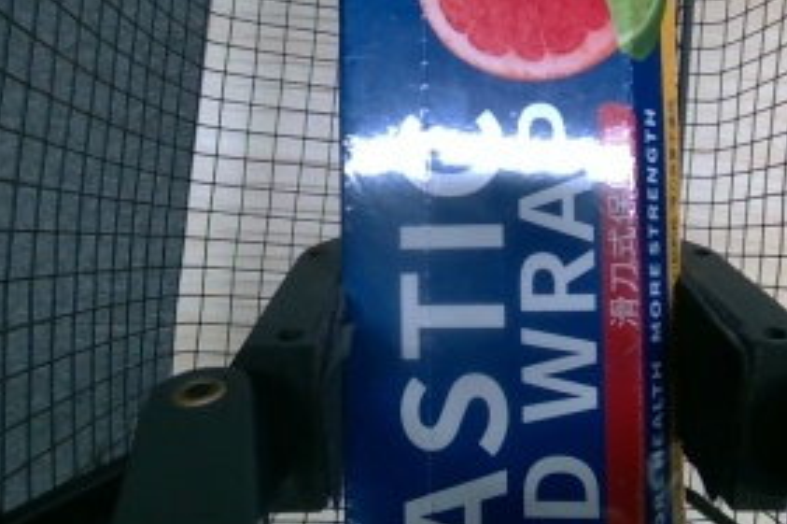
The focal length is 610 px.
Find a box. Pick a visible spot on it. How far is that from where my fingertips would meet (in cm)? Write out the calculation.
Where the fingertips would meet: at (494, 284), depth ~ 11.4 cm
Box: at (511, 107), depth ~ 8.4 cm
Forward = object depth - fingertip depth = 8.4 - 11.4 = -3.0 cm
Right of the fingertips ~ 0.0 cm
Down from the fingertips ~ -2.6 cm
Straight-line distance = sqrt(forward**2 + right**2 + down**2) = sqrt((-3.0)**2 + 0.0**2 + (-2.6)**2) = 4.0 cm
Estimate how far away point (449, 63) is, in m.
0.085
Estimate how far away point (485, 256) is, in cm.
8.4
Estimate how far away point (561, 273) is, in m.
0.083
